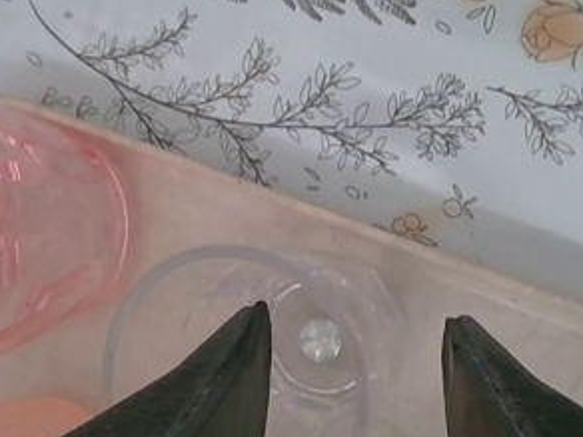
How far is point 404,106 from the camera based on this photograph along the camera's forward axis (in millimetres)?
232

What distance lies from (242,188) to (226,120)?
2.5 cm

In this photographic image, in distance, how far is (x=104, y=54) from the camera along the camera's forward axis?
26.8 centimetres

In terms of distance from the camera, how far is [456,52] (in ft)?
0.74

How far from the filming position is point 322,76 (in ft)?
0.79

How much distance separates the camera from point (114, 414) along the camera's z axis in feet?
0.32

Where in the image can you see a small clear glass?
(326, 416)

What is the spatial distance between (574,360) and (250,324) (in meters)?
0.12

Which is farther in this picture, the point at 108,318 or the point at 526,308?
the point at 108,318

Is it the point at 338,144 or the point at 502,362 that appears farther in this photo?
the point at 338,144

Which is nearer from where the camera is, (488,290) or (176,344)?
(488,290)

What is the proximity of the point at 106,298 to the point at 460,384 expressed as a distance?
0.17 metres

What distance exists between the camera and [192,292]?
256mm

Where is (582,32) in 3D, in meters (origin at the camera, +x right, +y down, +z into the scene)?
(0.081, -0.052, 0.212)

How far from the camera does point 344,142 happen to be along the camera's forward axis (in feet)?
0.78

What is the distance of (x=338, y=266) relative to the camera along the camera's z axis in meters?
0.24

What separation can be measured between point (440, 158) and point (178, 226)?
0.09 metres

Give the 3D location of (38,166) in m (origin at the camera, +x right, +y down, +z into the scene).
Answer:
(-0.066, -0.014, 0.215)
